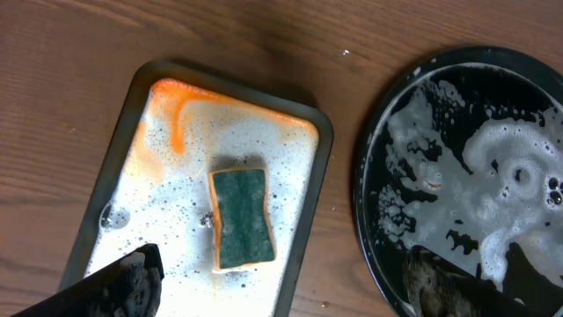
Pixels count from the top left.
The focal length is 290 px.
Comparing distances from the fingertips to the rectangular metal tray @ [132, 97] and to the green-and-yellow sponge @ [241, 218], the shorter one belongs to the green-and-yellow sponge.
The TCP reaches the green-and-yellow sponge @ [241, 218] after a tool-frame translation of 37 mm to the left, 90 mm down and 137 mm forward.
